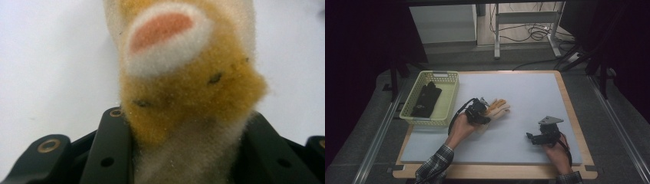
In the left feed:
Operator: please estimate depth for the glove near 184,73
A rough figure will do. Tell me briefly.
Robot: 6 cm or so.
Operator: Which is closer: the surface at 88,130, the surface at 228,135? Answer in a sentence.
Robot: That would be the surface at 228,135.
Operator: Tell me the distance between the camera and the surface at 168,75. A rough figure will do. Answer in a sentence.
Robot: It's 6 cm away.
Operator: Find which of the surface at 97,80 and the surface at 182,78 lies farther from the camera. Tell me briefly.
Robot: Farther: the surface at 97,80
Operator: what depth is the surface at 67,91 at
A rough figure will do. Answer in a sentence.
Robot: The camera is 14 cm from the surface at 67,91.
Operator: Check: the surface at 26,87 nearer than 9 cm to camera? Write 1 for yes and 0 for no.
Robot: 0
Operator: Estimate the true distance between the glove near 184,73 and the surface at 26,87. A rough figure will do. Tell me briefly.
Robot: Close to 15 cm.
